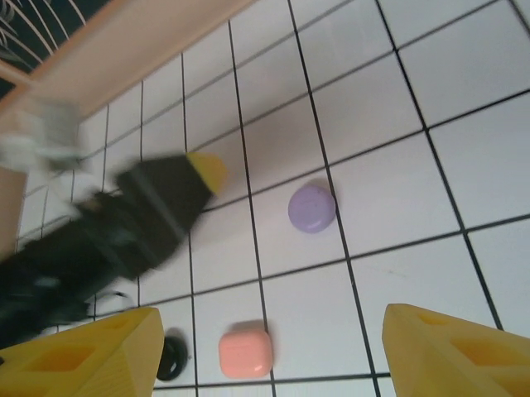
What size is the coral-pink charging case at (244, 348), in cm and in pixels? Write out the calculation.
True span ≈ 4.4 cm
Endpoints: (243, 331), (248, 378)
Span in pixels = √((248 - 243)² + (378 - 331)²) = 47 px
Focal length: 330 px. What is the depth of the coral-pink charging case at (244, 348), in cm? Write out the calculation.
Depth = focal length · true span / span in pixels = 330 · 4.4 / 47 = 30.9 cm
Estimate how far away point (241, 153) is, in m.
0.418
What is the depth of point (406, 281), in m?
0.278
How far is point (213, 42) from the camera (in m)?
0.512
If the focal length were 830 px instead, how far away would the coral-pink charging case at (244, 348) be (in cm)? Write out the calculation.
Depth = focal length · true span / span in pixels = 830 · 4.4 / 47 = 77.7 cm
